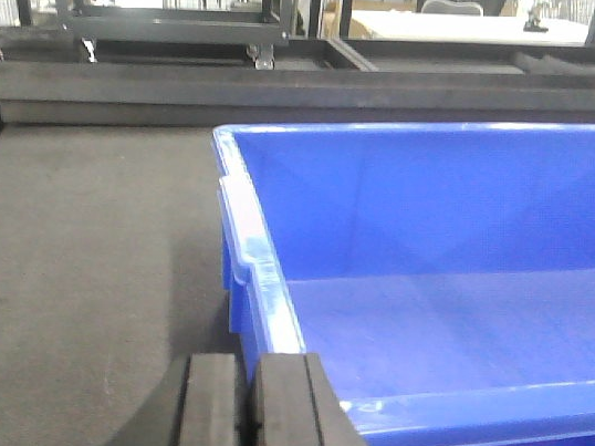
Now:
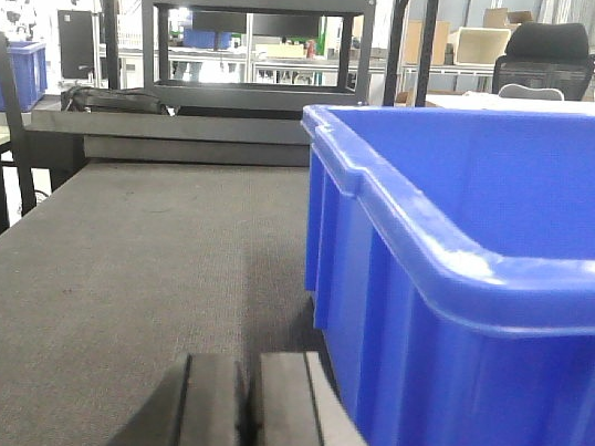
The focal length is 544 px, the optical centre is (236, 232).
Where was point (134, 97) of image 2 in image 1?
[48, 36]
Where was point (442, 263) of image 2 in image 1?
hidden
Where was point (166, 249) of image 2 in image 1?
[95, 241]
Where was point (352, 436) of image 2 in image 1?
on the gripper
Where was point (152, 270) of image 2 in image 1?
[83, 268]
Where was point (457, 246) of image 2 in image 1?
hidden
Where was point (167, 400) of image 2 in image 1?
on the gripper
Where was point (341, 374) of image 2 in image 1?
hidden
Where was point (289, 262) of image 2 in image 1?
[210, 251]
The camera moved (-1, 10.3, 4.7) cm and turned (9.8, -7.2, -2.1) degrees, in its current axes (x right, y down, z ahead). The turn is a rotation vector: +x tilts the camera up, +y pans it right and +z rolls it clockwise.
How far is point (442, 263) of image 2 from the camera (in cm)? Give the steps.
Match in image 1: hidden, so can't triangulate
Estimated depth ≈ 16.5 cm
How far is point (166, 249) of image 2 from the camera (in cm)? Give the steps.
Match in image 1: (95, 241)
Lens distortion: small
Corrected for the turn = (95, 241) rotated by (-9.8, 7.2, 2.1) degrees = (162, 330)
Disparity in y = 330 − 249 = 81 px
Pixels from centre = 330 − 232 = 98 px
Depth = (focal length × move down − pixels from centre × move ahead) / disparity = (544 × 10.3 − 98 × 4.7) / 81 = (5603.2 − 460.6) / 81 = 5142.6 / 81 = 63.5 cm
